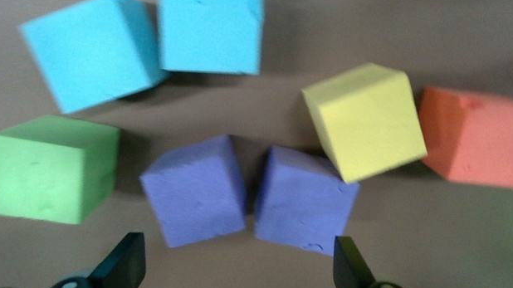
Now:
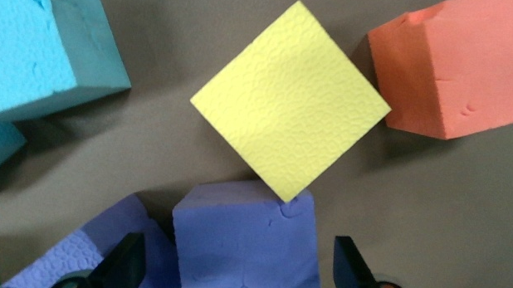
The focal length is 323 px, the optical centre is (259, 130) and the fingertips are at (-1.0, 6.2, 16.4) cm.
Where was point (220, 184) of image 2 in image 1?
[291, 151]
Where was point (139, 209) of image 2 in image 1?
[229, 146]
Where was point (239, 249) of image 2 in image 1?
[306, 199]
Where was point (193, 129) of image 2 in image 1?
[286, 109]
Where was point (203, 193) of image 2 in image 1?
[286, 155]
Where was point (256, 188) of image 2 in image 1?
[318, 163]
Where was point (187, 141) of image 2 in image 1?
[277, 114]
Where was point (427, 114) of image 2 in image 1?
[443, 160]
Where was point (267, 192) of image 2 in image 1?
[329, 169]
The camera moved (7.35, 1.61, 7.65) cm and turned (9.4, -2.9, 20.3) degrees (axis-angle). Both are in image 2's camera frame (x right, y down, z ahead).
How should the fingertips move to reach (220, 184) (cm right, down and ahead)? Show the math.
In image 1: (291, 151)
Lens distortion: small
Without the rotation = (291, 151) rotated by (-9.4, 2.9, -20.3) degrees = (323, 189)
Shift in x = 323 - 220 = 103 px
Pixels from centre = 323 - 259 = 64 px
Depth = (focal length * move right - pixels from centre * move ahead) / shift = (323 * 7.35 - 64 * 7.65) / 103 = (2374.05 - 489.6) / 103 = 1884.45 / 103 = 18.3 cm
Right of the camera = (x - centre x) * depth / focal length = (220 - 259) * 18.3 / 323 = -2.2 cm
Down from the camera = (y - centre y) * depth / focal length = (184 - 130) * 18.3 / 323 = 3.1 cm
From the fingertips = (right, down, depth) - fingertips = (-2.2, 3.1, 18.3) - (-1.0, 6.2, 16.4) = (-1.2, -3.1, 1.9) cm
Would closing now pinch that exact spot? no
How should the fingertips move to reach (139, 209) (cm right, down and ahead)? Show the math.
In image 1: (229, 146)
Lens distortion: small
Without the rotation = (229, 146) rotated by (-9.4, 2.9, -20.3) degrees = (262, 206)
Shift in x = 262 - 139 = 123 px
Pixels from centre = 262 - 259 = 3 px
Depth = (focal length * move right - pixels from centre * move ahead) / shift = (323 * 7.35 - 3 * 7.65) / 123 = (2374.05 - 22.95) / 123 = 2351.1 / 123 = 19.1 cm
Right of the camera = (x - centre x) * depth / focal length = (139 - 259) * 19.1 / 323 = -7.1 cm
Down from the camera = (y - centre y) * depth / focal length = (209 - 130) * 19.1 / 323 = 4.7 cm
From the fingertips = (right, down, depth) - fingertips = (-7.1, 4.7, 19.1) - (-1.0, 6.2, 16.4) = (-6.1, -1.5, 2.7) cm
Would closing now pinch that exact spot? no
